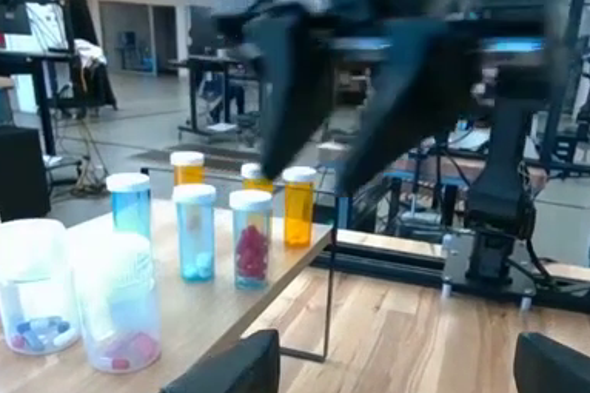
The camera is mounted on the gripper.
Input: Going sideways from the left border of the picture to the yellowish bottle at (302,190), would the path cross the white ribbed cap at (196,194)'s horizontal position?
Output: yes
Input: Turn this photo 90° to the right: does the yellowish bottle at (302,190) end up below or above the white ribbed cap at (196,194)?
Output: below
